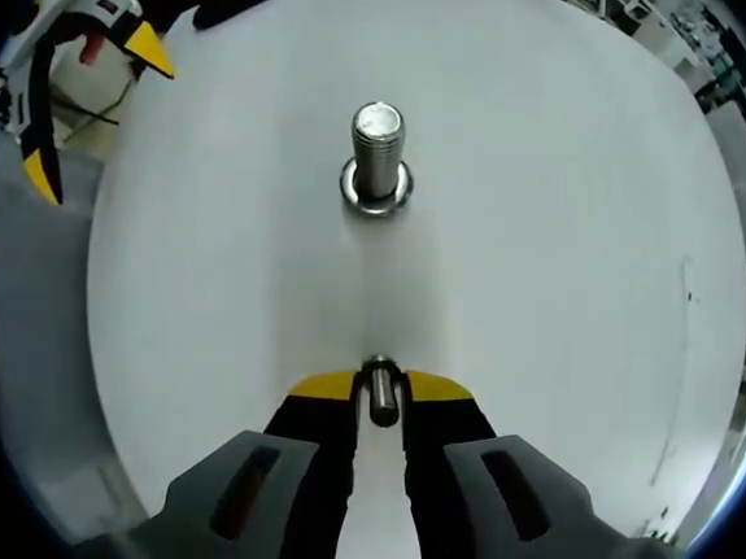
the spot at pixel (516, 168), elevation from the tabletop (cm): 0.0
